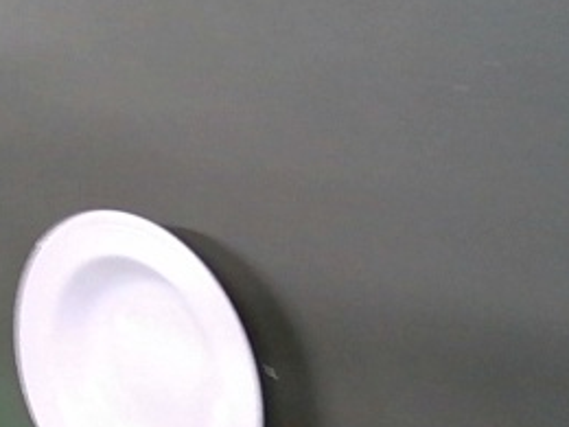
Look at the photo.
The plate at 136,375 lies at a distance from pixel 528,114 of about 30.0 cm.
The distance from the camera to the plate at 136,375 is 55.6 cm.
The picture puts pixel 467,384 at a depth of 43.3 cm.
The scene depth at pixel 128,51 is 53.7 cm.
